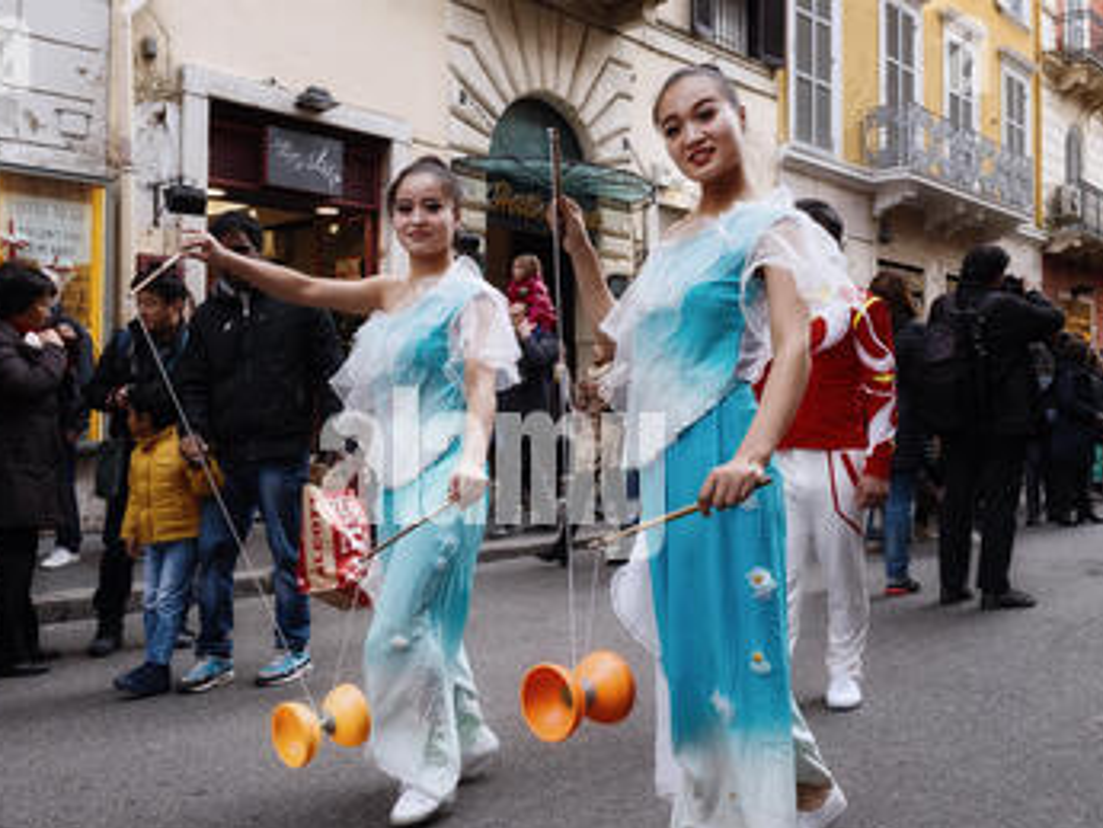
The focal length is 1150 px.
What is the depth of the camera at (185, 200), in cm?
344.3
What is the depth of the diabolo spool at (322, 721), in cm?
275.0
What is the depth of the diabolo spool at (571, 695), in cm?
259.4
